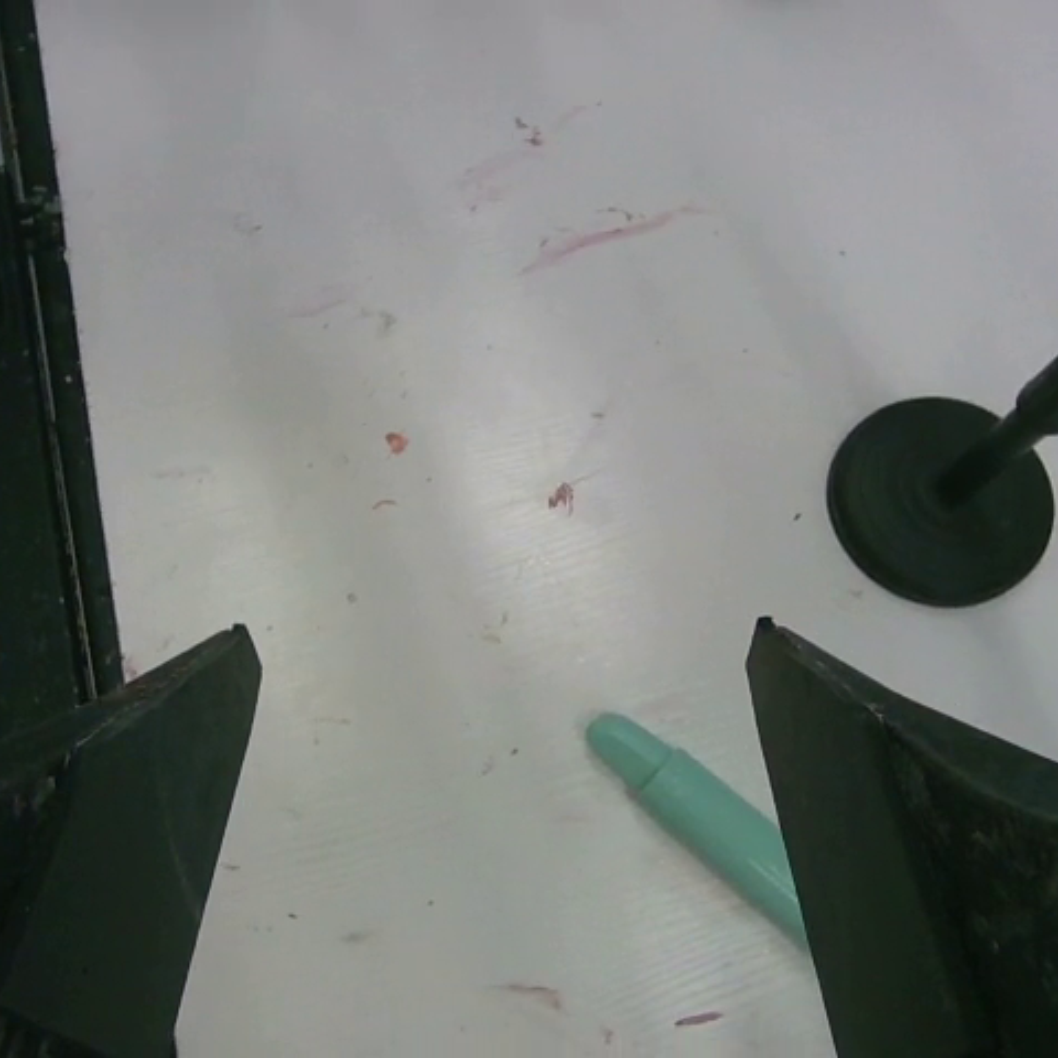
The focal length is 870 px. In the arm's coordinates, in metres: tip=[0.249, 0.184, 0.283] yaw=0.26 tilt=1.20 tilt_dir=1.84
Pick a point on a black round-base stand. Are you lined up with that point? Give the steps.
Black round-base stand: at (935, 552)
Spot straight below the gripper: (535, 764)
Gap right in the image ≈ 0.195 m
Gap up in the image ≈ 0.096 m
Image right, in the arm's axes = (cos(yaw), sin(yaw)) = (cos(0.26), sin(0.26)) = (0.966, 0.257)
Image up, in the arm's axes = (-sin(yaw), cos(yaw)) = (-0.257, 0.966)
Move = gap right × image right + gap up × image up = 0.195 × (0.966, 0.257) + 0.096 × (-0.257, 0.966) = (0.164, 0.143) m
New position = tip + move = (0.249, 0.184) + (0.164, 0.143) = (0.413, 0.327) m
Length of the move = √(0.164² + 0.143²) = 0.218 m
Lined up (within 0.02 m)? 0.218 ≥ 0.02, so no
